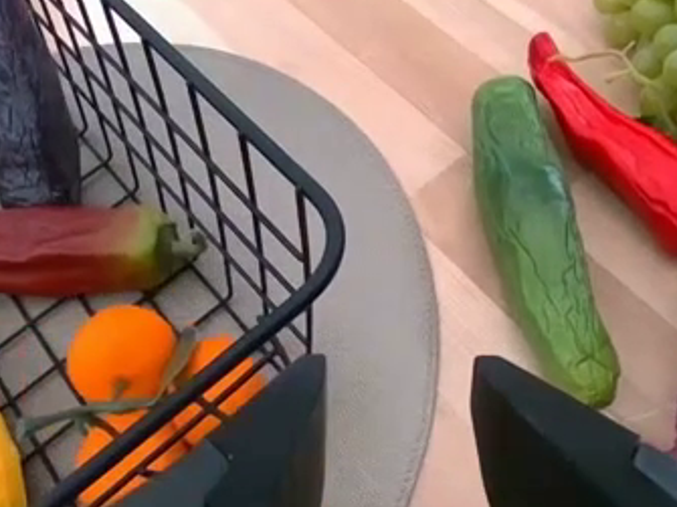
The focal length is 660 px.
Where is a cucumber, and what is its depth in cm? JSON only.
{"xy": [538, 239], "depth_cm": 26.6}
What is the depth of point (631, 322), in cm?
27.9
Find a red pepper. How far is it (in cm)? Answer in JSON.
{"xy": [47, 249], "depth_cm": 28.3}
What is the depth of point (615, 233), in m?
0.299
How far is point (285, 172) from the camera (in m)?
0.185
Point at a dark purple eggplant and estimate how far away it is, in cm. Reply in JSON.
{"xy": [11, 77], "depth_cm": 29.0}
